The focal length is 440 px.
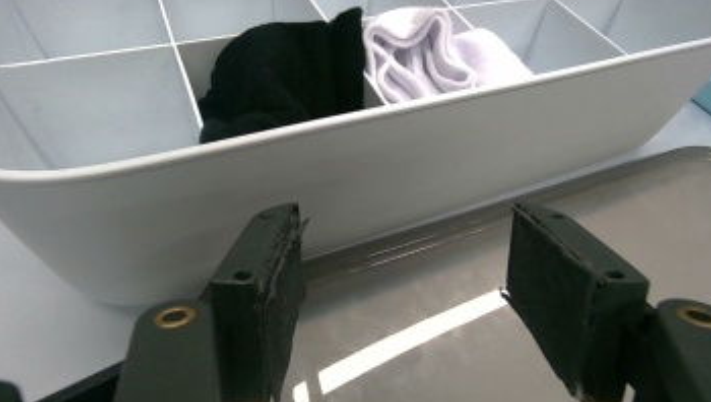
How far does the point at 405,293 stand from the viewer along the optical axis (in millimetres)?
170

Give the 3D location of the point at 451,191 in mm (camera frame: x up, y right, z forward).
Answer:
(4, 39, 176)

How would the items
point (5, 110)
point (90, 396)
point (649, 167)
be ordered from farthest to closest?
point (649, 167)
point (5, 110)
point (90, 396)

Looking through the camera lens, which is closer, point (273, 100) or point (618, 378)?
point (618, 378)

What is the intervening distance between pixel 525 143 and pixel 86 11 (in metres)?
0.21

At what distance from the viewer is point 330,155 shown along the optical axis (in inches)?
4.81

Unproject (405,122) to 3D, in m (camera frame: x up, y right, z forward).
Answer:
(0.022, 0.014, 0.124)

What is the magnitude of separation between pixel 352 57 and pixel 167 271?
9.7 cm

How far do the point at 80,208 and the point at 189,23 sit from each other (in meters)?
0.17

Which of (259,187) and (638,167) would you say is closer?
(259,187)

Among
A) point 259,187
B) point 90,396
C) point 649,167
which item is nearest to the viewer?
point 90,396

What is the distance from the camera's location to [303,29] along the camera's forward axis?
162mm

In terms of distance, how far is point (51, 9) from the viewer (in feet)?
0.67

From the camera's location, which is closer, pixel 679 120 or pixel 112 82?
pixel 112 82

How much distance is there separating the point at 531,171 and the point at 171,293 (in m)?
0.15

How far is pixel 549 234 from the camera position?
0.09 metres

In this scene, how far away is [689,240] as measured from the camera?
0.20 m

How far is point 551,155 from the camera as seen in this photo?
7.43 inches

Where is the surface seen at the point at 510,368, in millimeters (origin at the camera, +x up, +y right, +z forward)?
(-60, 56, 155)

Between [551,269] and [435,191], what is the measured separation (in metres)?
0.09

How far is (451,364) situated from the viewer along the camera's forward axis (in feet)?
0.51

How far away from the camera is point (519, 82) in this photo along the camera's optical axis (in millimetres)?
134

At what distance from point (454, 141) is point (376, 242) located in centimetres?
5.6
